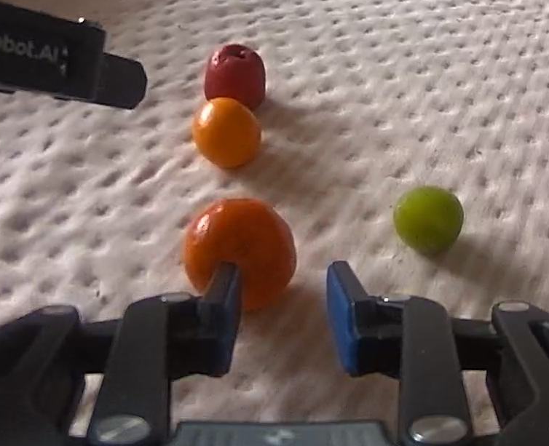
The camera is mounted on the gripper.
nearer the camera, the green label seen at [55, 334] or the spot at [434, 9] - Not found
bedspread in frame - True
large orange visible - True
the spot at [479, 359] range from camera - 4 inches
